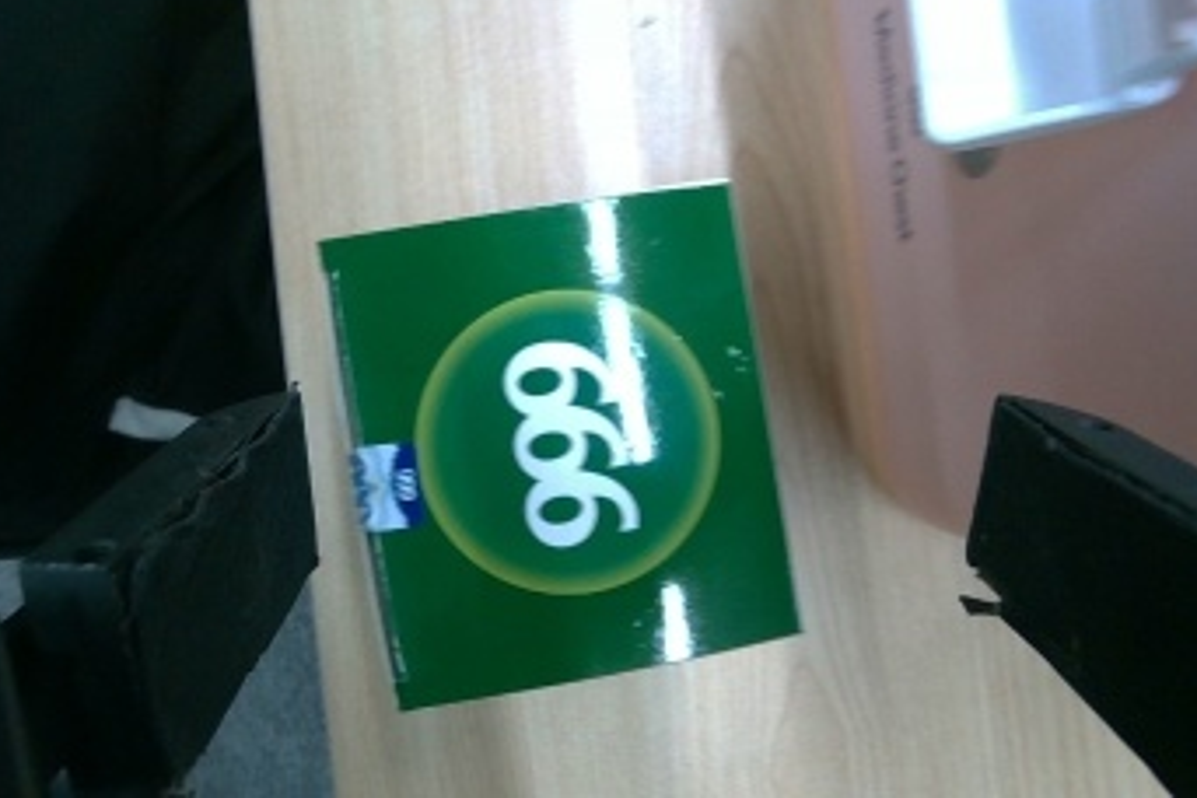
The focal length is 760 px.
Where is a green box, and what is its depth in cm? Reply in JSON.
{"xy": [565, 470], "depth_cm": 13.6}
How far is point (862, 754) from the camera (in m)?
0.225
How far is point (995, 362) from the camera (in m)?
0.155
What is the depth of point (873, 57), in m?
0.191
